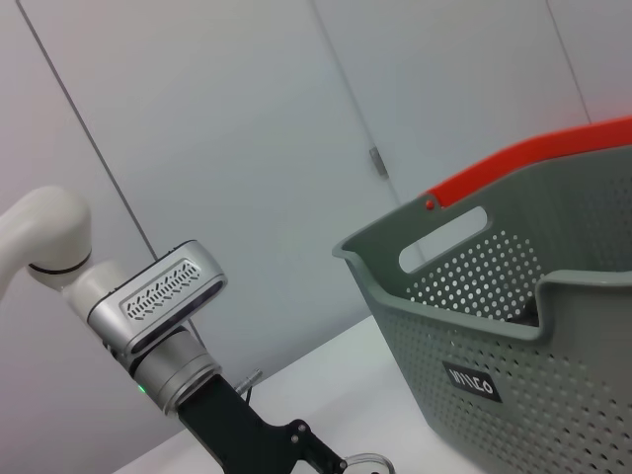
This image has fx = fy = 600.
Who's closer to the camera, the spot at pixel (428,196) or the spot at pixel (143,96)?

Pretty sure it's the spot at pixel (428,196).

Who's closer to the camera, the spot at pixel (444,314) or the spot at pixel (344,202)?

Pretty sure it's the spot at pixel (444,314).

Who's closer to the camera, the spot at pixel (569,197) or the spot at pixel (105,136)?

Pretty sure it's the spot at pixel (569,197).

